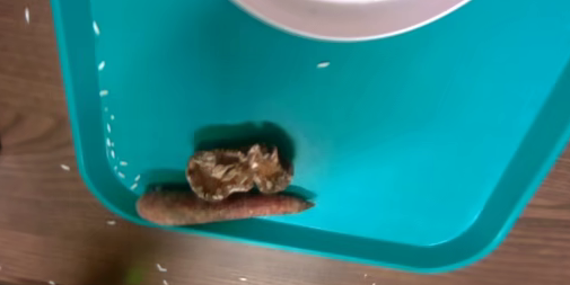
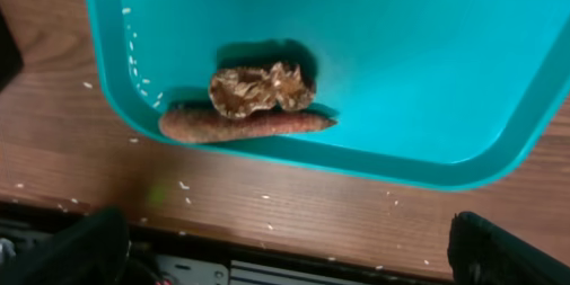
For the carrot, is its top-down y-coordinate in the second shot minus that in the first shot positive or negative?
negative
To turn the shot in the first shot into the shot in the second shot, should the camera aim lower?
yes
